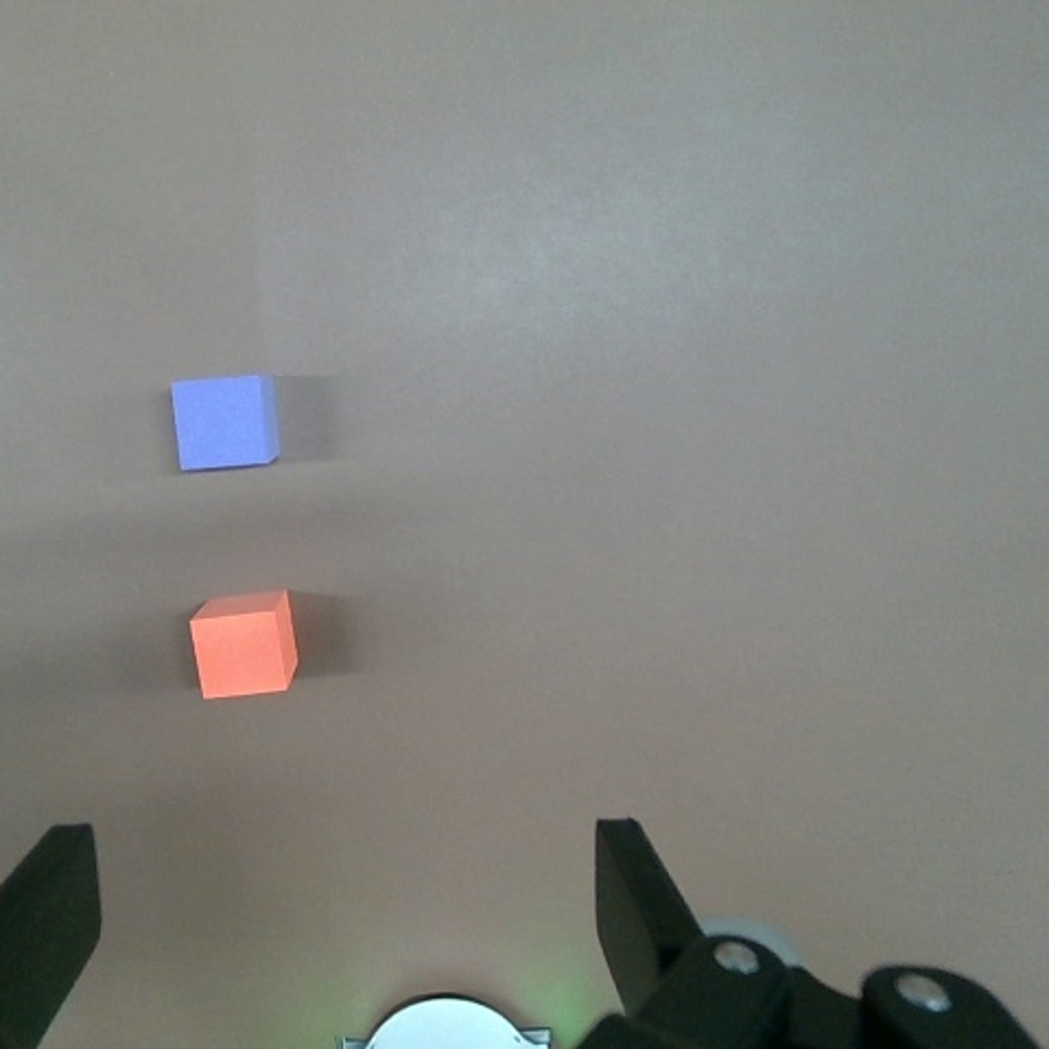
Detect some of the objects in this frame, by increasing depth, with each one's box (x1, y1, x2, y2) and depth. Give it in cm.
- blue cube: [170, 376, 280, 470], 57.4 cm
- orange cube: [190, 590, 297, 699], 60.6 cm

